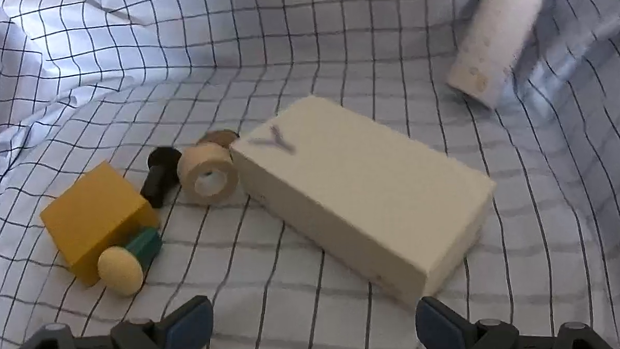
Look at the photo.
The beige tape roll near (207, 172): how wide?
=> ~4.6 centimeters.
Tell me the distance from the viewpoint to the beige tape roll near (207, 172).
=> ~31.6 centimeters.
